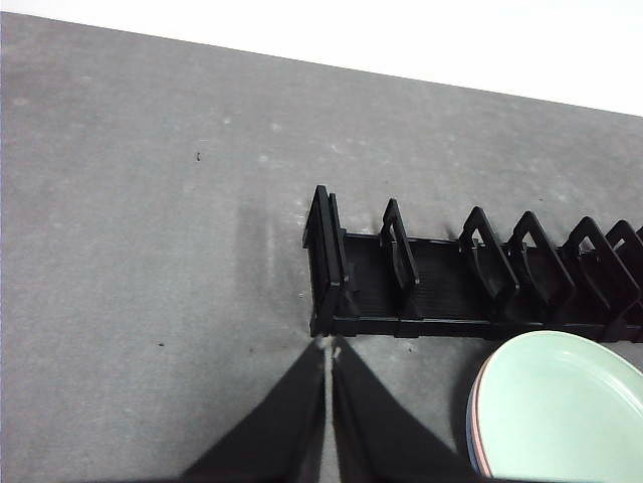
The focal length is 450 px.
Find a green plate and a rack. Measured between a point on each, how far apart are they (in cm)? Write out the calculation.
Green plate: at (561, 399), depth ≈ 40.1 cm
Rack: at (389, 282), depth ≈ 46.2 cm
Offset in the image plane ≈ 17.2 cm
Depth offset = 46.2 - 40.1 = 6.1 cm
Straight-line distance = √(offset in the image plane² + depth offset²) = √(17.2² + 6.1²) = 18.2 cm
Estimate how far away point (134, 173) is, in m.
0.496
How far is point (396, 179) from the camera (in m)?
0.589
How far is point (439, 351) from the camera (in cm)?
42.5
